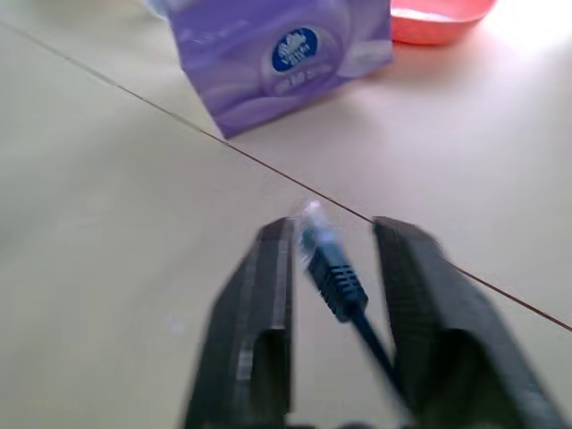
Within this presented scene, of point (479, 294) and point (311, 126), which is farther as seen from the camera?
point (311, 126)

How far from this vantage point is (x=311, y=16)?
0.687ft

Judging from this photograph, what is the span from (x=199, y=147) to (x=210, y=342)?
0.204 meters

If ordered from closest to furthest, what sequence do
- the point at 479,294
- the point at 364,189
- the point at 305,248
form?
1. the point at 479,294
2. the point at 305,248
3. the point at 364,189

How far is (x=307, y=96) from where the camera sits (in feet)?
0.818

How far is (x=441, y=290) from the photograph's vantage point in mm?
65

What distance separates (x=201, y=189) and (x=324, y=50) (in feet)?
0.396

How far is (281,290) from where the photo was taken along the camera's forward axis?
67 mm

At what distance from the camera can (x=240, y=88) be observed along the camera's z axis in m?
0.226

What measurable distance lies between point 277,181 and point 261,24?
92 mm

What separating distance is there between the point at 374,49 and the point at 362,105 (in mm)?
38

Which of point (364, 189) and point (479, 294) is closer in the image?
point (479, 294)

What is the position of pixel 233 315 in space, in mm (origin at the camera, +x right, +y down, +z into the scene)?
(-8, 18, 63)

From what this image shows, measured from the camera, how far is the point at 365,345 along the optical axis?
81 millimetres

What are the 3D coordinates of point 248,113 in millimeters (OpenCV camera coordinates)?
(-22, -69, 242)

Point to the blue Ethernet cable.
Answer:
(330, 263)

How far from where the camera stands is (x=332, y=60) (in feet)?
0.769

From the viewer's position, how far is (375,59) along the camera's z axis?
0.242 m
